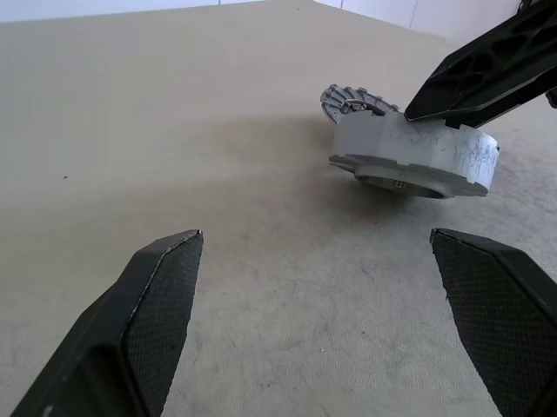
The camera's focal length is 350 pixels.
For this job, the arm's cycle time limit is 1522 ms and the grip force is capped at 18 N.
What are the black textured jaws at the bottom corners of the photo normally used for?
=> They are used for gripping and holding objects.
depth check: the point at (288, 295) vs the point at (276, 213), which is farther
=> the point at (276, 213)
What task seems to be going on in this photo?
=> Handling mechanical parts on a table
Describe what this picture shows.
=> Two black gripper fingers reach over a plain, pale surface toward a round grey part with a toothed grey piece behind it and a black piece above it.
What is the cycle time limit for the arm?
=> 1522 ms
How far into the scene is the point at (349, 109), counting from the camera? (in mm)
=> 267 mm
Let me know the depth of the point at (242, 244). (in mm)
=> 193 mm
